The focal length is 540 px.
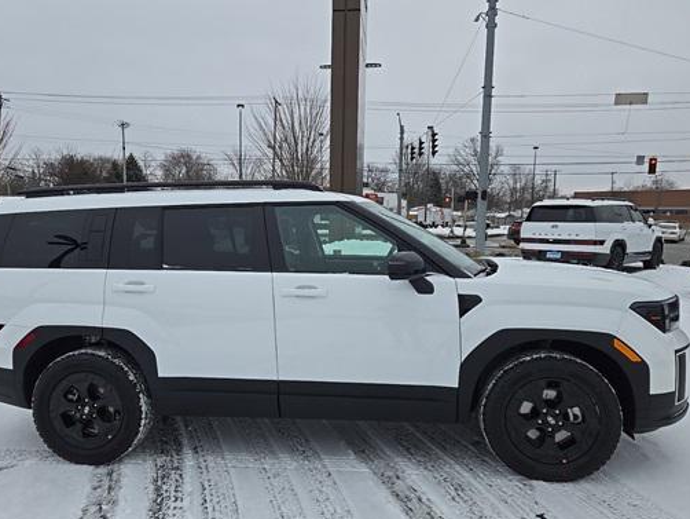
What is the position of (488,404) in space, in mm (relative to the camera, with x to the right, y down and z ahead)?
(892, 901, 3362)

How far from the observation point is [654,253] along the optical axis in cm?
1662

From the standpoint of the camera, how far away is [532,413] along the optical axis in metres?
3.37

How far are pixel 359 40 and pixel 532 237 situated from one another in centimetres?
701

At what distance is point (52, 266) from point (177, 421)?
1.58 metres

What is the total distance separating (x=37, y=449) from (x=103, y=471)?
2.33ft

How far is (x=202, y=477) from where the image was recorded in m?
3.36

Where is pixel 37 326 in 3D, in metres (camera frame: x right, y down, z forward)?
(-2.11, 0.46, 3.54)

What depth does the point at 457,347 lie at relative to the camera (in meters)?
3.36

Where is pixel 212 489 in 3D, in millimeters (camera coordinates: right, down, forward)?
(-823, 1426, 3225)

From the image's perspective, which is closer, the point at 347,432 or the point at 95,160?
the point at 347,432

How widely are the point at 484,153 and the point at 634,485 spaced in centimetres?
1577

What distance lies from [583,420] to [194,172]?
47.4 m

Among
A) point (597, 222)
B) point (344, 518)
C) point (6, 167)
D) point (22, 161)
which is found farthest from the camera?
point (22, 161)

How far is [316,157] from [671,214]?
242 feet

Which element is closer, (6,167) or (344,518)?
(344,518)

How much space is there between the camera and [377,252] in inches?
140

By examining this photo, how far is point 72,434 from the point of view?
3491 millimetres

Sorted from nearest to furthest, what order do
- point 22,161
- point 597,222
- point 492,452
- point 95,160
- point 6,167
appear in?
point 492,452 → point 597,222 → point 6,167 → point 22,161 → point 95,160

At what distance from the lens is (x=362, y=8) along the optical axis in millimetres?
15144

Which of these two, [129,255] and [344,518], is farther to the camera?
[129,255]

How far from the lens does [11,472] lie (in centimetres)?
336

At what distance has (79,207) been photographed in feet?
12.1
